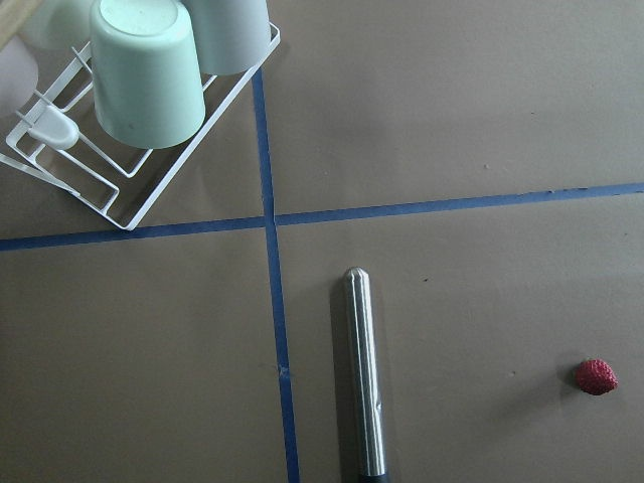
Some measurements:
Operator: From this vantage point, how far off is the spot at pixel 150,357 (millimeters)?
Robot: 402 millimeters
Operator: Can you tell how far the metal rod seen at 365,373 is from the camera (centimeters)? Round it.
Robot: 40 centimeters
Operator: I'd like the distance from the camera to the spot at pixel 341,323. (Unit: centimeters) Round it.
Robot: 42 centimeters
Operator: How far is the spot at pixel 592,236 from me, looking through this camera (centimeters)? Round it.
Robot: 44 centimeters
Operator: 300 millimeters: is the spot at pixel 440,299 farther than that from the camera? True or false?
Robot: true
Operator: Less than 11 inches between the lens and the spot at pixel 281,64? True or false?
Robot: false
